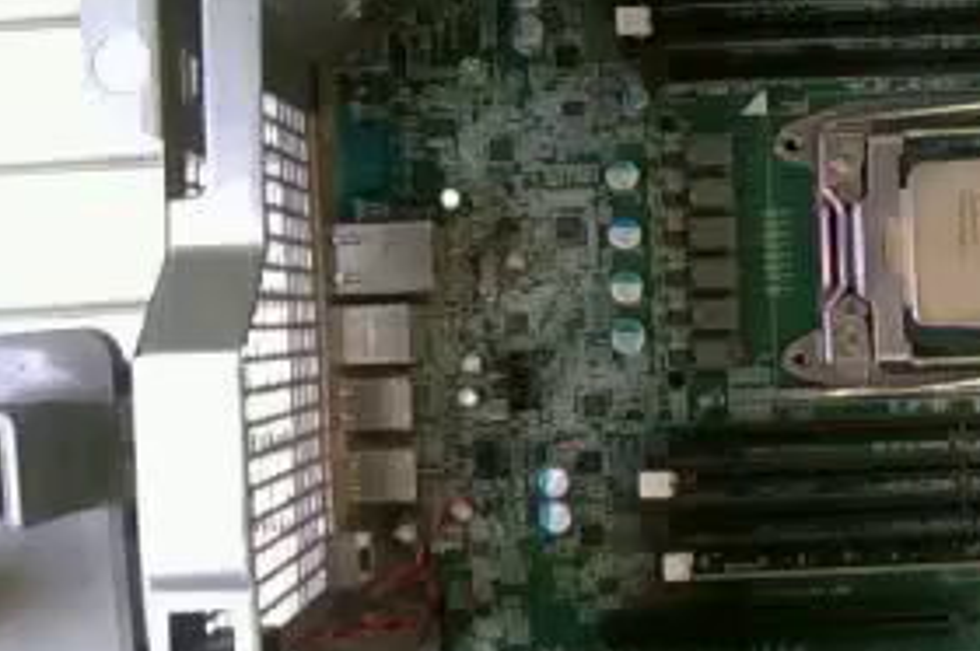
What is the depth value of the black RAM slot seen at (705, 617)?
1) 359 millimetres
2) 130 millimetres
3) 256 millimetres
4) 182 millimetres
1) 359 millimetres
